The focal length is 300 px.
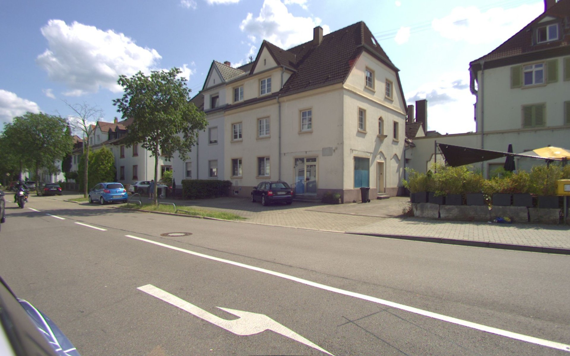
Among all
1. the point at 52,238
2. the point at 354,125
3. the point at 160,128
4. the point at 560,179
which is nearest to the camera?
the point at 52,238

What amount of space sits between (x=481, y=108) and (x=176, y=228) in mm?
24841

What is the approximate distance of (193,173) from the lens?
29457 mm

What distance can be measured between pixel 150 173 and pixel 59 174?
41186 mm

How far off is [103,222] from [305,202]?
11102 millimetres

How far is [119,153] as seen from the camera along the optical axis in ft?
141

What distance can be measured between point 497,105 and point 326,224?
20.6 meters

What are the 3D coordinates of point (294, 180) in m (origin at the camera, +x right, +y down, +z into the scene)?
(1.00, 0.26, 20.56)

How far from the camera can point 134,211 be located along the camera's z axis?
16391mm

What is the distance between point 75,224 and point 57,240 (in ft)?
11.1

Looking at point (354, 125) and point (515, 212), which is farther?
point (354, 125)

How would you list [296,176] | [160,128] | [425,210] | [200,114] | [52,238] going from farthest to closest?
[296,176]
[200,114]
[160,128]
[425,210]
[52,238]

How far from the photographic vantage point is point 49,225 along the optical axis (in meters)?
10.4

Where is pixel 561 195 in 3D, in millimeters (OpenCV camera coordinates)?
(8955, 562, 9456)

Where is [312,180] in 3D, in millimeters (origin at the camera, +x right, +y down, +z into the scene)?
(2129, 234, 19670)

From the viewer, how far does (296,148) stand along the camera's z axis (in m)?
20.5

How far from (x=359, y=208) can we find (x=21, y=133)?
46655 millimetres

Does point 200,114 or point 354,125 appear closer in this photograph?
point 200,114

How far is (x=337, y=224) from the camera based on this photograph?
10.8 meters

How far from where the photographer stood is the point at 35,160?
1542 inches

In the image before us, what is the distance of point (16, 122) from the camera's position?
38.6 metres

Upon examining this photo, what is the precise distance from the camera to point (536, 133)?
2147 cm

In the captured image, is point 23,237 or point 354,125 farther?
point 354,125
